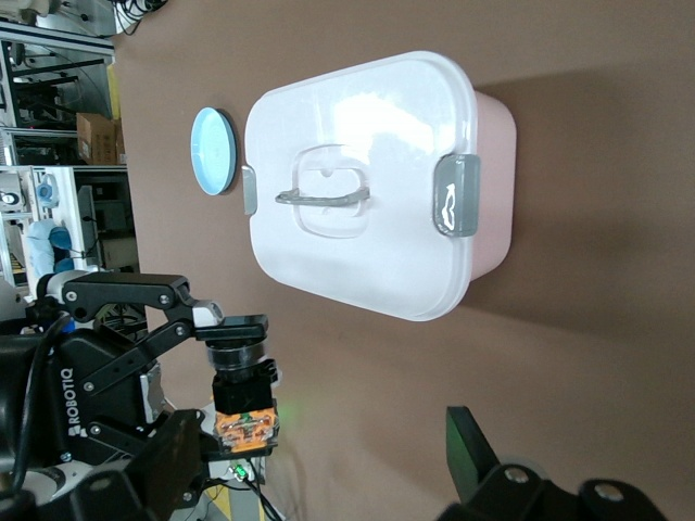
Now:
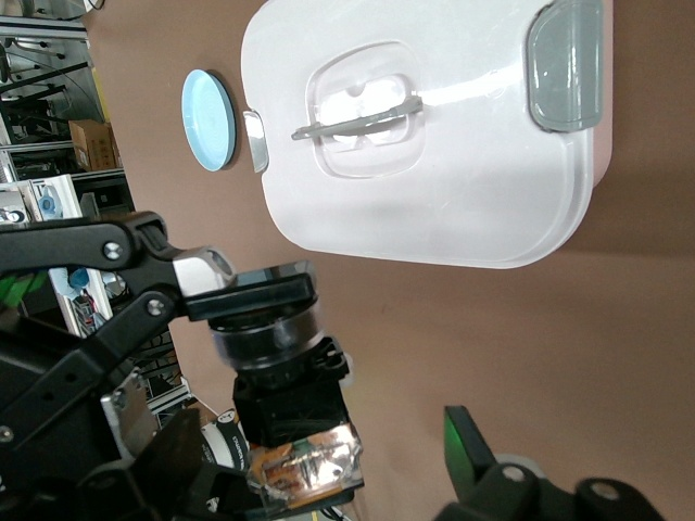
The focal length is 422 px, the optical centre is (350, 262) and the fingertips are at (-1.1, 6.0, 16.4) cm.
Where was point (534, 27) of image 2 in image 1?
[439, 166]
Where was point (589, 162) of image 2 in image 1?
[468, 257]
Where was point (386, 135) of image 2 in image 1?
[343, 210]
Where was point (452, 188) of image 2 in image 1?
[384, 258]
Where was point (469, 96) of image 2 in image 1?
[399, 198]
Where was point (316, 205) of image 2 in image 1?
[288, 250]
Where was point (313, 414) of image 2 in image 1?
[254, 399]
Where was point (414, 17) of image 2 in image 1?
[369, 135]
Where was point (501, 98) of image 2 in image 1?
[417, 205]
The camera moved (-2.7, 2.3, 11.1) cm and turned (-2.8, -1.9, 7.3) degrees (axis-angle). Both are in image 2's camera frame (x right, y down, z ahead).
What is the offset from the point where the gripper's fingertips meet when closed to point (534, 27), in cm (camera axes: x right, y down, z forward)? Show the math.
In image 1: (439, 166)
Lens distortion: small
Corrected for the turn = (439, 166) rotated by (2.8, 1.9, -7.3) degrees = (440, 132)
Disparity in y = 132 − 27 = 105 px
Pixels from centre = 132 − 262 = -130 px
Depth = (focal length × move down − pixels from centre × move ahead) ÷ disparity = (422 × 2.3 − (-130) × 11.1) ÷ 105 = (970.6 − (-1443)) ÷ 105 = 2413.6 ÷ 105 = 23.0 cm
Right of the camera ≈ 10.2 cm
Down from the camera ≈ -13.0 cm
From the fingertips = (right, down, depth) − fingertips = (10.2, -13.0, 23.0) − (-1.1, 6.0, 16.4) = (11.3, -19.0, 6.6) cm
Between the fingers? no
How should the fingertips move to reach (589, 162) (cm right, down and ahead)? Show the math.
In image 1: (468, 257)
Lens distortion: small
Corrected for the turn = (468, 257) rotated by (2.8, 1.9, -7.3) degrees = (481, 220)
Disparity in x = 481 − 589 = -108 px
Pixels from centre = 481 − 350 = 131 px
Depth = (focal length × move right − pixels from centre × move ahead) ÷ disparity = (422 × (-2.7) − 131 × 11.1) ÷ (-108) = (-1139.4 − 1454.1) ÷ (-108) = -2593.5 ÷ (-108) = 24.0 cm
Right of the camera ≈ 13.8 cm
Down from the camera ≈ -5.8 cm
From the fingertips = (right, down, depth) − fingertips = (13.8, -5.8, 24.0) − (-1.1, 6.0, 16.4) = (14.9, -11.8, 7.6) cm
Between the fingers? no
